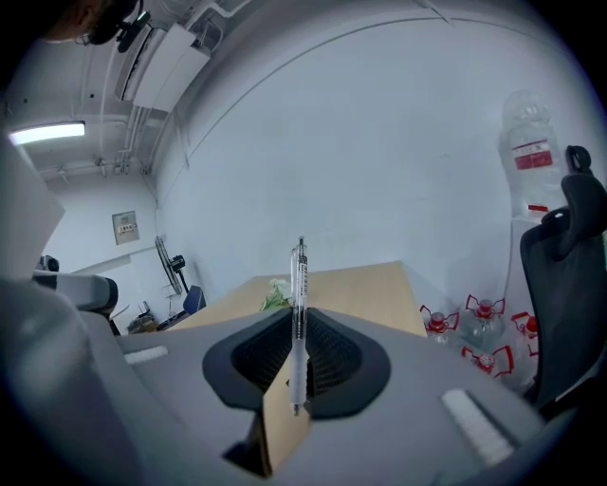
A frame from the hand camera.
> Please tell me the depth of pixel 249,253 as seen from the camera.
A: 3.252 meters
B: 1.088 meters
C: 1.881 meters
B
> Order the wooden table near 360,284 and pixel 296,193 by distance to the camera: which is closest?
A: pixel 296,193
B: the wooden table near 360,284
B
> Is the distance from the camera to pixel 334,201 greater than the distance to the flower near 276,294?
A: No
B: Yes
B
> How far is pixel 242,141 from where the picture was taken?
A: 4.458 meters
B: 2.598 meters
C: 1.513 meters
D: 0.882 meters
D
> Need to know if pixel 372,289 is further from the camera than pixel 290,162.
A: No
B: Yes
A
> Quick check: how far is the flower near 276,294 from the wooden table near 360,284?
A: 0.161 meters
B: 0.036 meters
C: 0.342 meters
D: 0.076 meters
C
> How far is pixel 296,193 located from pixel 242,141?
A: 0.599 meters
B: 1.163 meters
A
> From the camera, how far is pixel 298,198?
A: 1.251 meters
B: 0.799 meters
B
